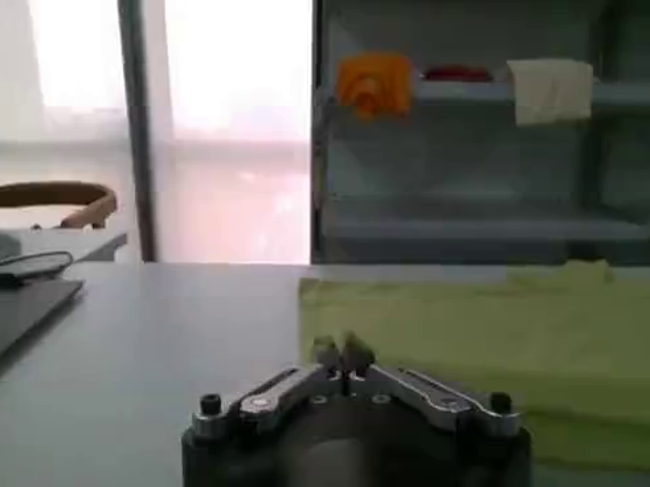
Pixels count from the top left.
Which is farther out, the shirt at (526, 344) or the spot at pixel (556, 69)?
The spot at pixel (556, 69).

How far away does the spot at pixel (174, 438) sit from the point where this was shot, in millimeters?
275 millimeters.

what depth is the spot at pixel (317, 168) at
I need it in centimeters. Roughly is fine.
104 centimeters.

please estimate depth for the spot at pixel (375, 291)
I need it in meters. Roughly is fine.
0.53 meters.

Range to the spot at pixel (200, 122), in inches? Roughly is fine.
66 inches.

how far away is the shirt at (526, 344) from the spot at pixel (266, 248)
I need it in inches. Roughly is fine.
57 inches.

